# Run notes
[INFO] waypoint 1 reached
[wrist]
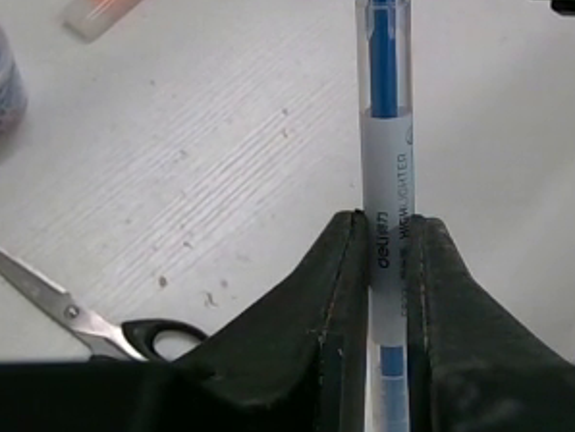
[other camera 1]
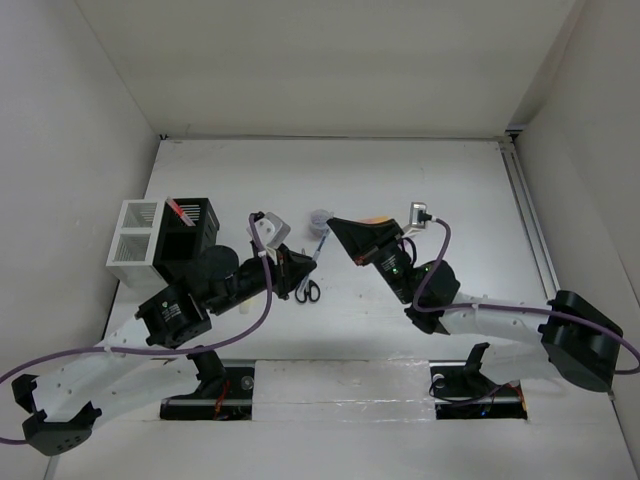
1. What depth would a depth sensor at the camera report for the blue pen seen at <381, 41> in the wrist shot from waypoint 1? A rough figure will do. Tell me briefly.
5 inches, roughly.
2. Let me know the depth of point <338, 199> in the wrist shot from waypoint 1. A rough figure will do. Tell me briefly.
About 18 inches from the camera.
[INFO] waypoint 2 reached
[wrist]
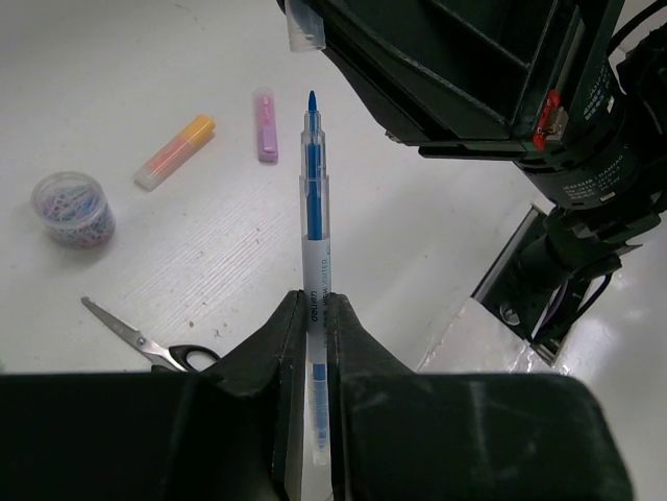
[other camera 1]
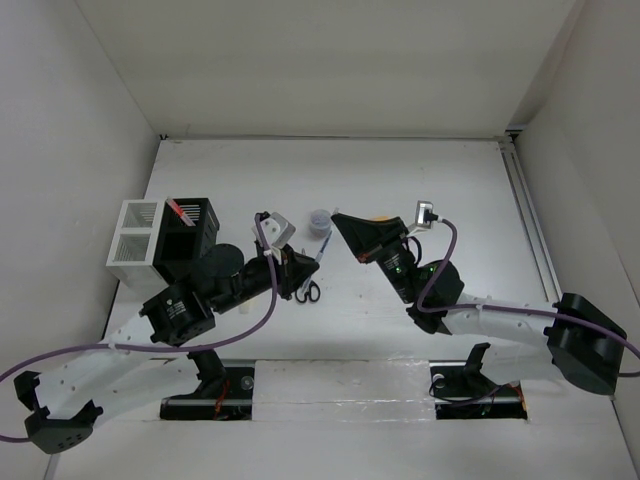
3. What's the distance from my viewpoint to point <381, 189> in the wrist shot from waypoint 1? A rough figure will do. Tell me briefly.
Estimated at 5 inches.
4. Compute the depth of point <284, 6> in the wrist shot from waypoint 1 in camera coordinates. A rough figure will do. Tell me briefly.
20 inches from the camera.
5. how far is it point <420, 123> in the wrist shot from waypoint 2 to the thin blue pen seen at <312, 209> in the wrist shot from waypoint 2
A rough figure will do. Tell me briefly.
Around 2 inches.
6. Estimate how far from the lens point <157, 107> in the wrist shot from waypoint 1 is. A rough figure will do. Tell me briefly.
19 inches or so.
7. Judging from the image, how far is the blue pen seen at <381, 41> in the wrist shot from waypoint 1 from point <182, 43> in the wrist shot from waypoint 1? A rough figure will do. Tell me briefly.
Just about 15 inches.
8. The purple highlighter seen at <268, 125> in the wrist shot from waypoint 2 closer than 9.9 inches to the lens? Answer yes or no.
no
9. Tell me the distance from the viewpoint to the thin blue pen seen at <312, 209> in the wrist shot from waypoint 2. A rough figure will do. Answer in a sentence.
The thin blue pen seen at <312, 209> in the wrist shot from waypoint 2 sits about 5 inches away.
